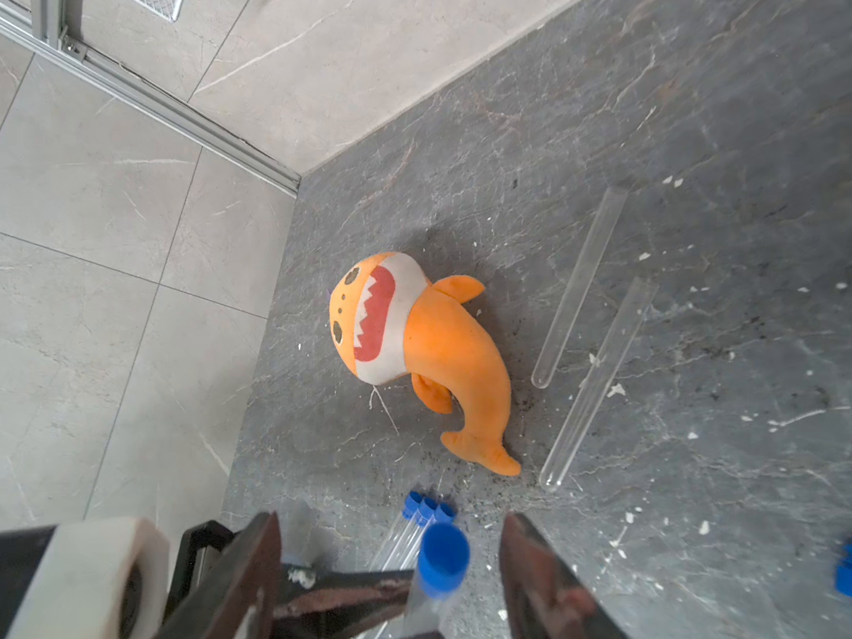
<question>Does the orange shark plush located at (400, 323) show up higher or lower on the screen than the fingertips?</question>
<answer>In the picture, the orange shark plush located at (400, 323) appears higher than the fingertips.</answer>
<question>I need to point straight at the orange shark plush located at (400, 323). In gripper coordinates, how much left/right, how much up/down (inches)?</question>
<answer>It's 0.1 in to the right and 2.8 in down in the gripper's frame.</answer>
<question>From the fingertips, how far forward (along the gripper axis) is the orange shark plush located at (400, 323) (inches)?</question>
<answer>Roughly 8.9 in.</answer>
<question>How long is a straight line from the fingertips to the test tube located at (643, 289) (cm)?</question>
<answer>Around 24.8 cm, I'd say.</answer>
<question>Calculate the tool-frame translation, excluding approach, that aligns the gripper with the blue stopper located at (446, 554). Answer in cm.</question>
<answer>The sideways and vertical offset from the gripper's axis to the blue stopper located at (446, 554) is 1.6 cm to the right and 3.0 cm down.</answer>
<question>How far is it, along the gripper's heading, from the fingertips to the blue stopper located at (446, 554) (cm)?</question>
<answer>Roughly 1.4 cm ahead of the tips.</answer>
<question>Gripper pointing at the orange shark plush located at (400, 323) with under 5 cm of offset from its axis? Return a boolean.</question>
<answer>False</answer>
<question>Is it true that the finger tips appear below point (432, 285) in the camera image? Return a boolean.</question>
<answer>True.</answer>
